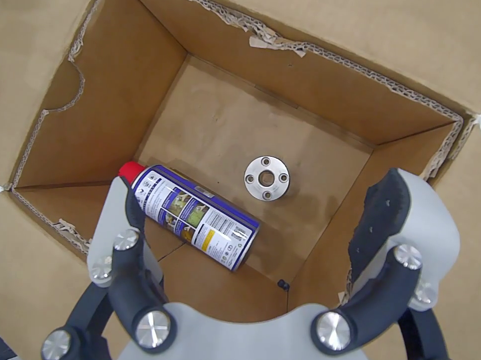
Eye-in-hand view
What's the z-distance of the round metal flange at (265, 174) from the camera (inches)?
Somewhere near 12.0in.
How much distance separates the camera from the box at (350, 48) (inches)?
I'd say 5.9in.
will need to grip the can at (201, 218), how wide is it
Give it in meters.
Approximately 0.062m.
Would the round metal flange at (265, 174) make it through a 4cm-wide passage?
Nope.
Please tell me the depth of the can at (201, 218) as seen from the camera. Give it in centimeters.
It's about 26.7cm away.
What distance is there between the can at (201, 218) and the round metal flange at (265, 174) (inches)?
I get 3.8in.
